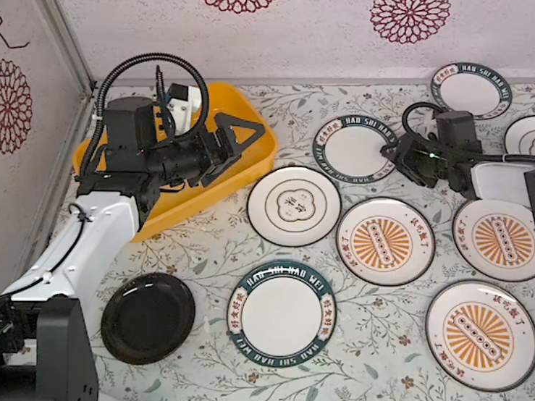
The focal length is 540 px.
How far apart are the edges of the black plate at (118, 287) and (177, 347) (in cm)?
15.0
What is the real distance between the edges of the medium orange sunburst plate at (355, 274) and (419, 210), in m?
0.173
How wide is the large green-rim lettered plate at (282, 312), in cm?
17.5
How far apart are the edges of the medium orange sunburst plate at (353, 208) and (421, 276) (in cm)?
17.5
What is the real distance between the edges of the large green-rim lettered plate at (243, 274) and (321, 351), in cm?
18.0
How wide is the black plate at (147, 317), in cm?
14.9
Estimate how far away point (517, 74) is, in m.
1.293
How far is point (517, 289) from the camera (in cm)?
92.7
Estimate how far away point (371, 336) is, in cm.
87.4
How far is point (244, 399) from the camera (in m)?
0.815
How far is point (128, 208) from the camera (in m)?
0.606
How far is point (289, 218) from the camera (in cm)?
100.6
